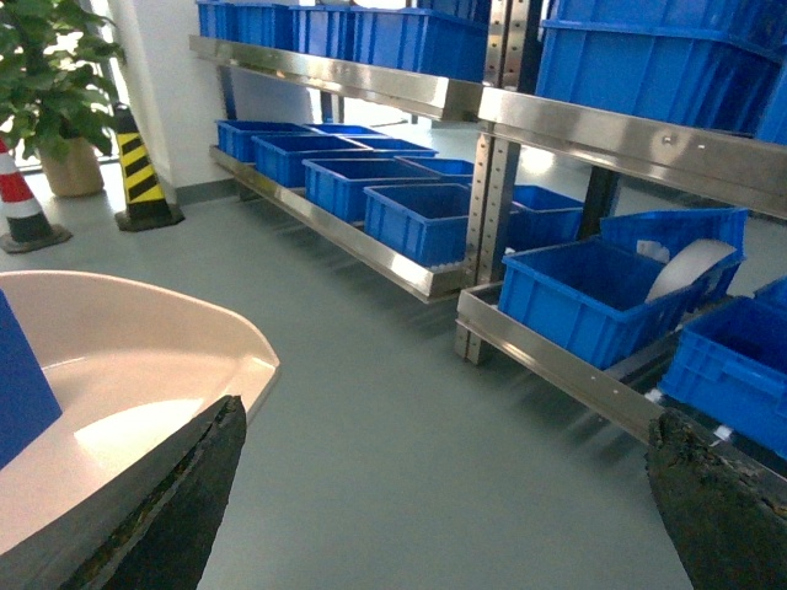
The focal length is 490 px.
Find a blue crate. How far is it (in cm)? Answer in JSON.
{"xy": [603, 320], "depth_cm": 112.4}
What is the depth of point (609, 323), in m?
1.113
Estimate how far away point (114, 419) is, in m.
0.259
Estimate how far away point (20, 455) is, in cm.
23.9
